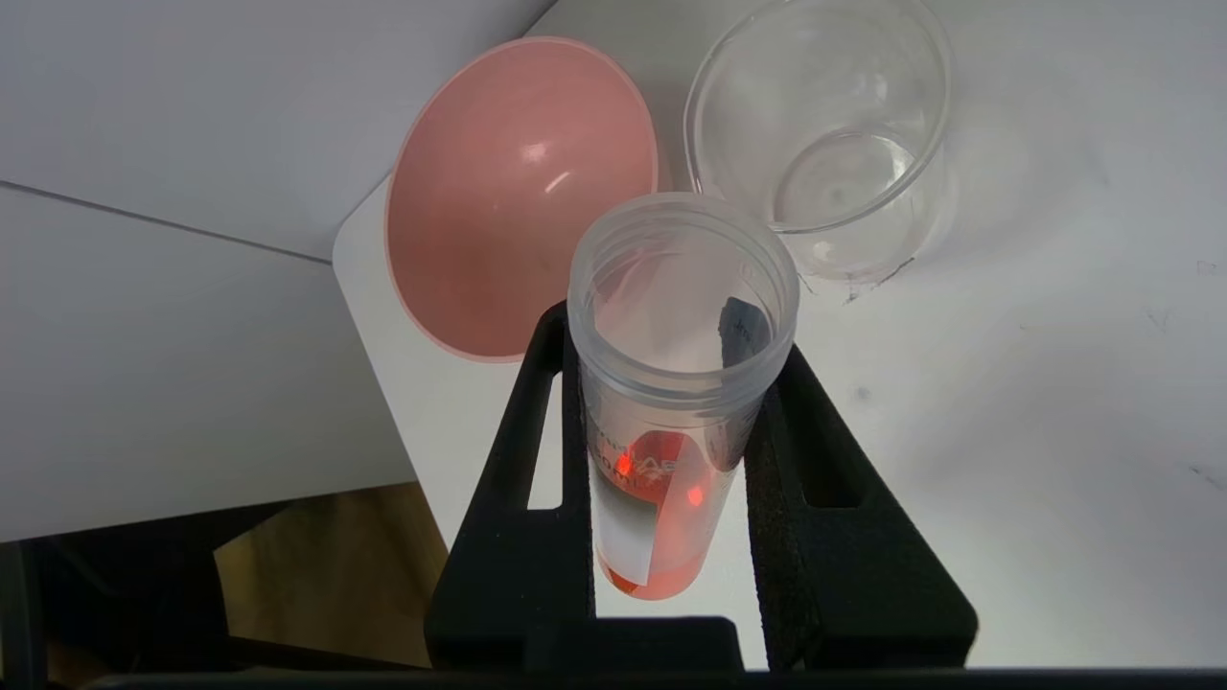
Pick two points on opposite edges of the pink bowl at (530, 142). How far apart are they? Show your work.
Real size ≈ 15.0 cm
Opposite edges: (408, 312), (611, 61)
Size in the image = sqrt((611 - 408)^2 + (312 - 61)^2) = 323 px
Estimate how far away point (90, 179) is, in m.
0.320
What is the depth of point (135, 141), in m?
0.316
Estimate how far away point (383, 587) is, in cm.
148.0
